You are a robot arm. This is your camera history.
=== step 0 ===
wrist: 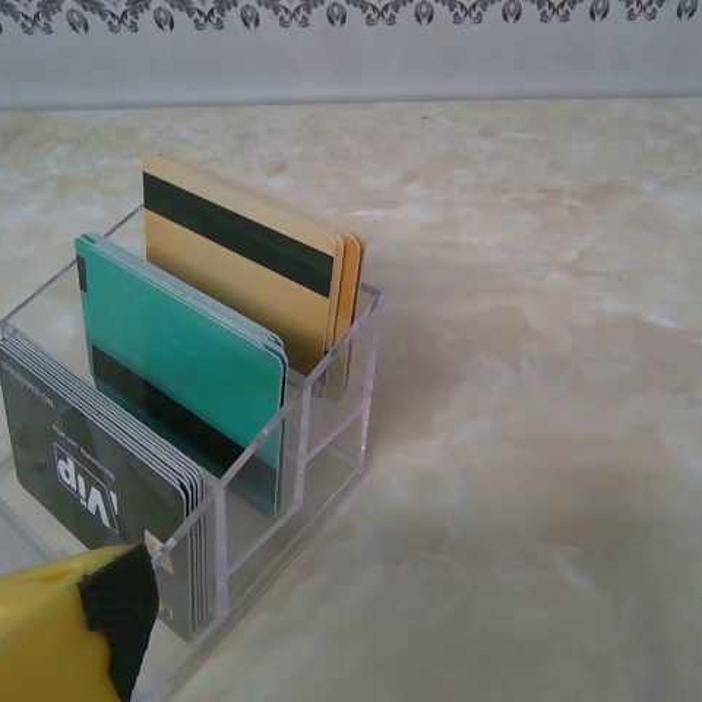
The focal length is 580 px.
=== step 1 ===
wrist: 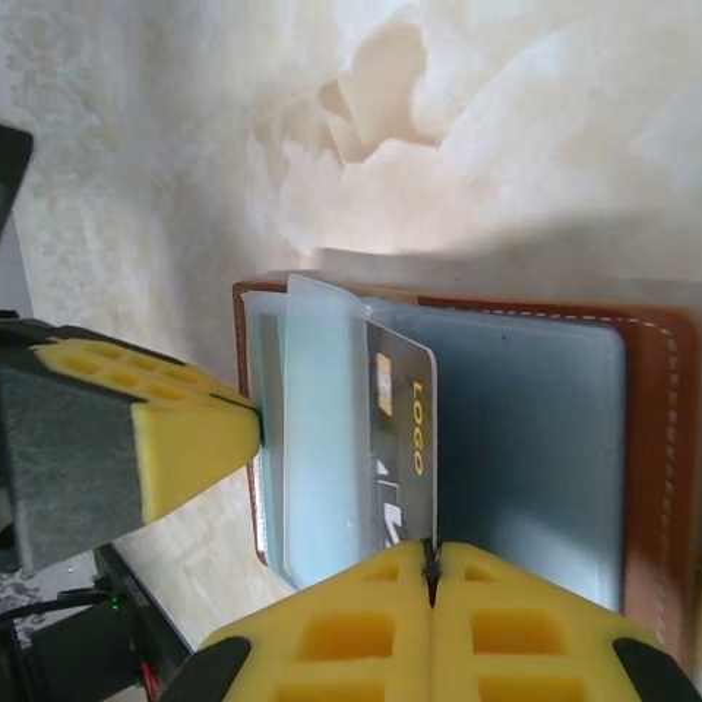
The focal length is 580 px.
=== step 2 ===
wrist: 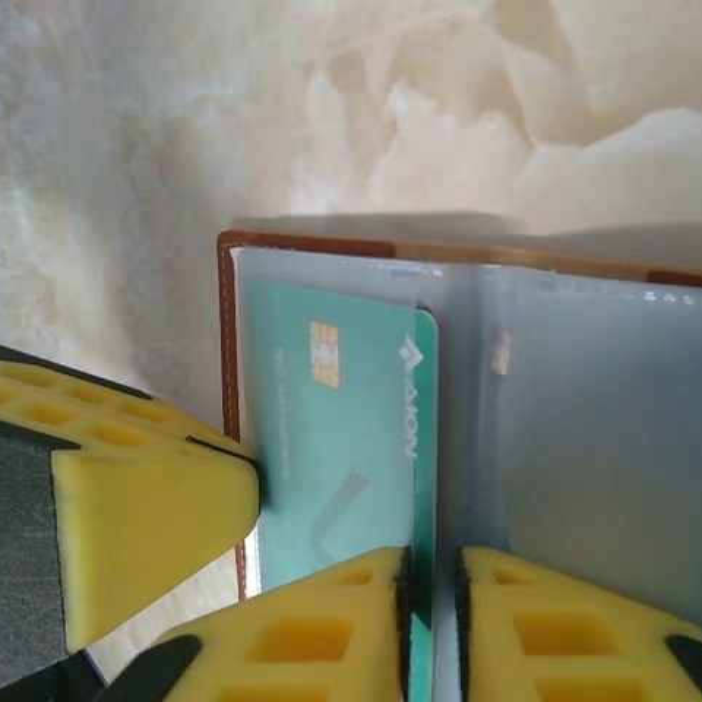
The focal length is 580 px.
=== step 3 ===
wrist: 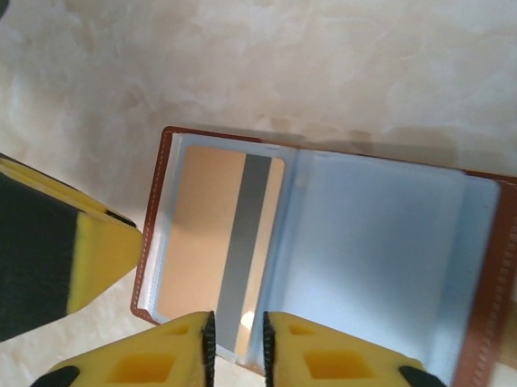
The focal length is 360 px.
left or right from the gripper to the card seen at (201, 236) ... left
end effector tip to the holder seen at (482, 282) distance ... 8cm
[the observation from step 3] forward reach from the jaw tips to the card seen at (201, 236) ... 7cm
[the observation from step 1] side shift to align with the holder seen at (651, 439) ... right by 3cm
